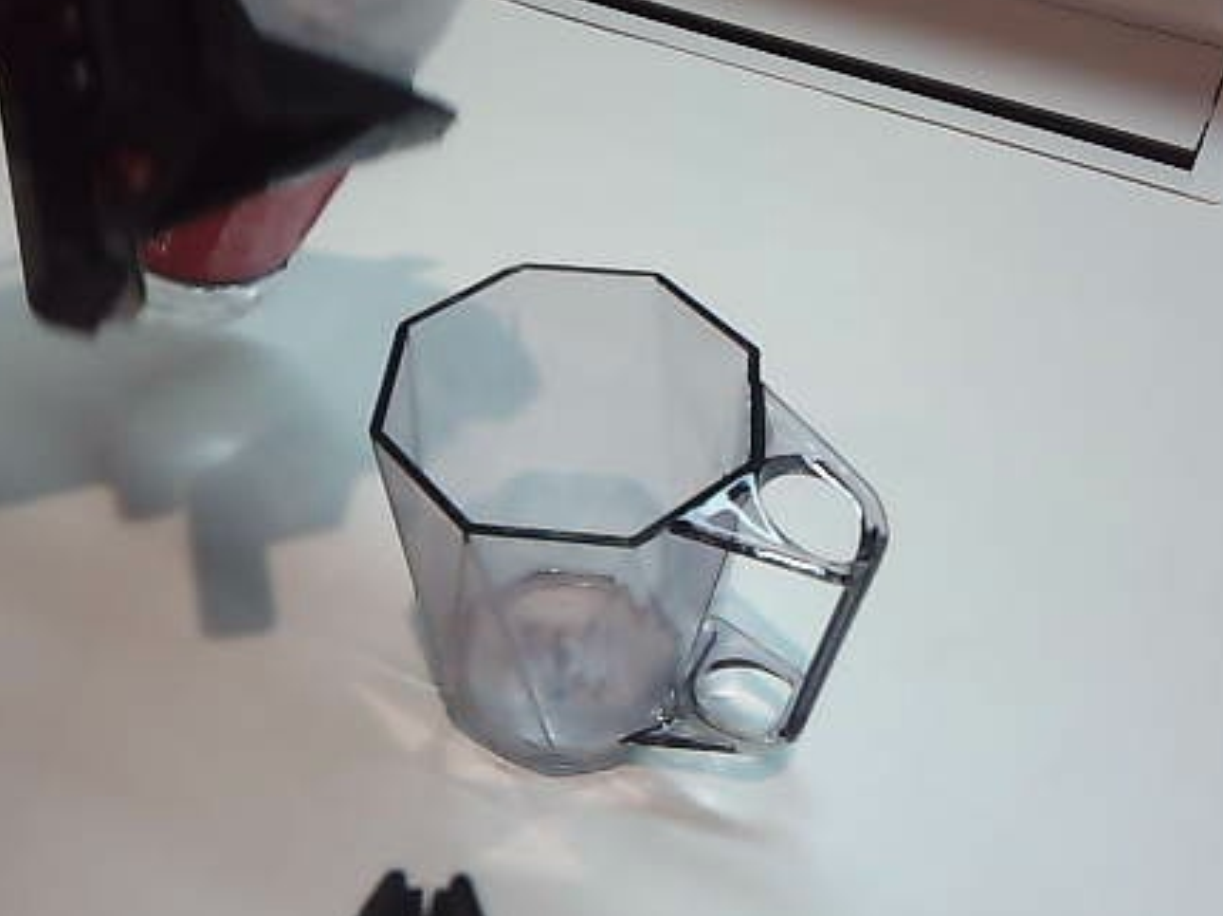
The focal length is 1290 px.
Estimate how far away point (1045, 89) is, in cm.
51.4
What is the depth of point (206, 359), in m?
0.407
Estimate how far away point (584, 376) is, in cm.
29.9
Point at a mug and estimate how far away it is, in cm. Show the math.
Position in the image: (584, 445)
Endpoints: (574, 269), (698, 748)
Apparent size = √((698 - 574)² + (748 - 269)²) = 495 px
Actual size ≈ 11.9 cm
Distance from the camera = focal length × actual size / apparent size = 1290 × 11.9 / 495 = 31.0 cm
